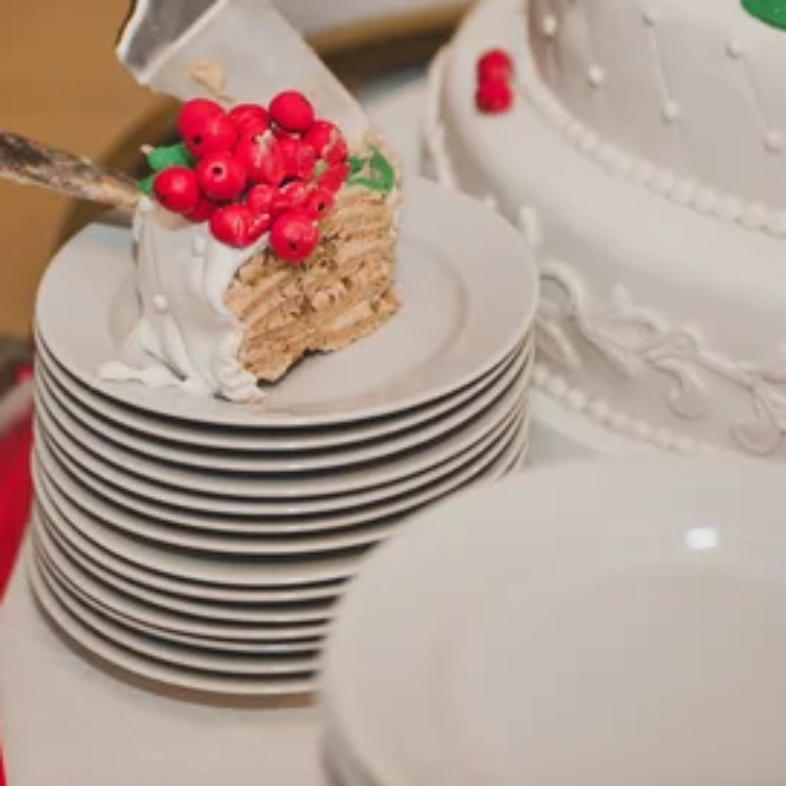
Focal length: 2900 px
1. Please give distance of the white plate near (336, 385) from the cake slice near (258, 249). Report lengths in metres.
0.062 metres
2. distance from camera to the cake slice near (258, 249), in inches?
42.0 inches
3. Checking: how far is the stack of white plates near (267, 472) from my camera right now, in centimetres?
104.3 centimetres
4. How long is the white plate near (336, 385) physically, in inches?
7.3 inches
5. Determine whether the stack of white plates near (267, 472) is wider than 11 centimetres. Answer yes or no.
yes
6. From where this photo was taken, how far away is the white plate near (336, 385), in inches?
42.8 inches
